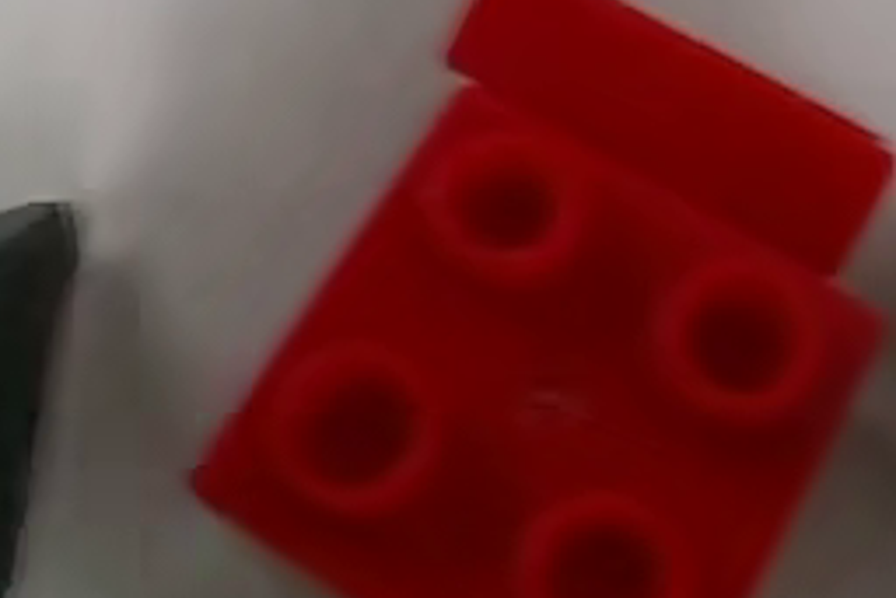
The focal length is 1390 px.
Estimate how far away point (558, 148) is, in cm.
9.3
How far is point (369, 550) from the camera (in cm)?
8.3
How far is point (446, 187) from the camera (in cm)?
9.1
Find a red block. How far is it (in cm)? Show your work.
Location: (540, 428)
Endpoints: (360, 227), (804, 488)
Apparent size = sqrt((804 - 360)^2 + (488 - 227)^2) = 515 px
Real size: about 3.3 cm
Depth = focal length * real size / apparent size = 1390 * 3.3 / 515 = 8.9 cm
